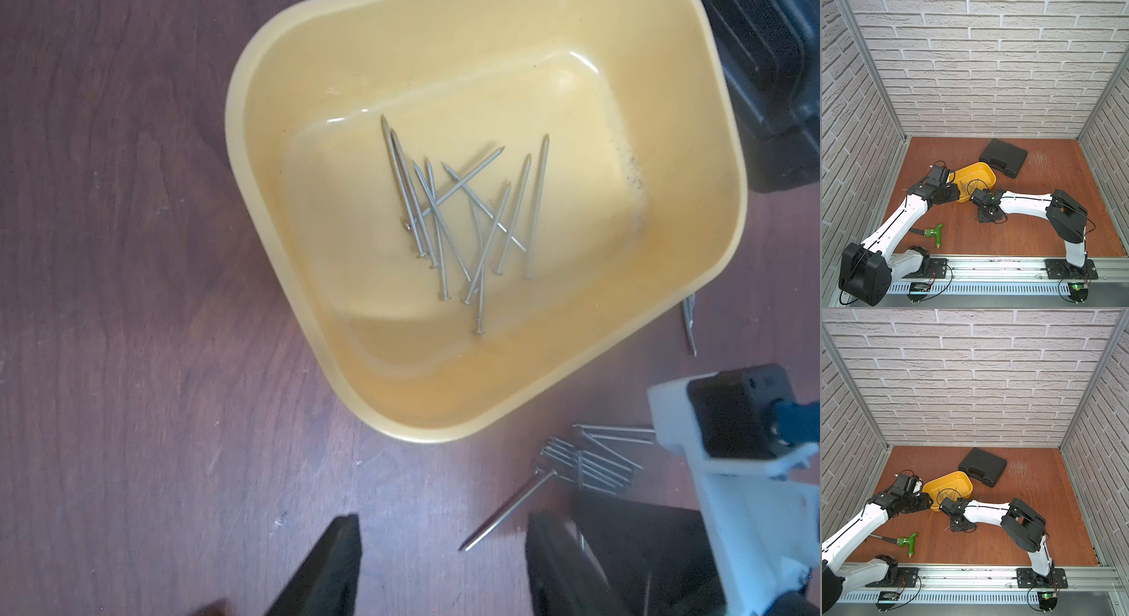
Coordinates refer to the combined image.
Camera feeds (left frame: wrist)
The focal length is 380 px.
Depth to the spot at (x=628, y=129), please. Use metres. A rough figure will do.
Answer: around 0.24 metres
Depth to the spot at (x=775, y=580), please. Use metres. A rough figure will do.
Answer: around 0.14 metres
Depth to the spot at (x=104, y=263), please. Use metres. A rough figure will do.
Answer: around 0.18 metres
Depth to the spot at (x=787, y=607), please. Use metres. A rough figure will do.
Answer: around 0.14 metres
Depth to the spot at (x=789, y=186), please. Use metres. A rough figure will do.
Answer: around 0.26 metres
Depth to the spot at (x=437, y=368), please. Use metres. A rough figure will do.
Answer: around 0.22 metres
